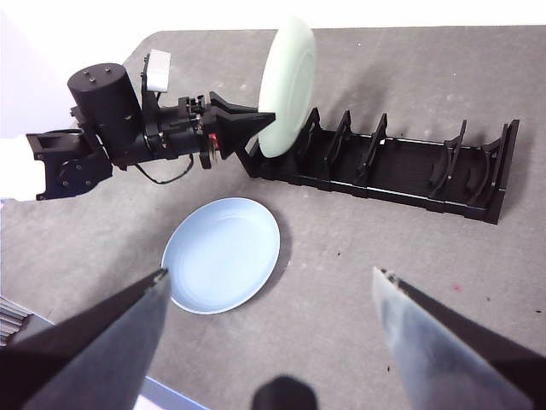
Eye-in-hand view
1. closest to cam between the blue plate at (222, 255) and the point at (115, 19)?
the blue plate at (222, 255)
2. distance camera the plate rack at (409, 175)
59.2 cm
3. How far is the point at (407, 378) from the blue plate at (222, 255)?
52.6 cm
4. Say the depth of the point at (338, 239).
57.7 cm
5. What's the range from the camera to the point at (130, 163)?
45.8 cm
6. Is it the point at (407, 378) or the point at (304, 71) that's farther from the camera?
the point at (304, 71)
7. How far back from the lens is the point at (463, 232)?
52.6 cm
8. i need the depth for the point at (438, 246)
52.6 cm
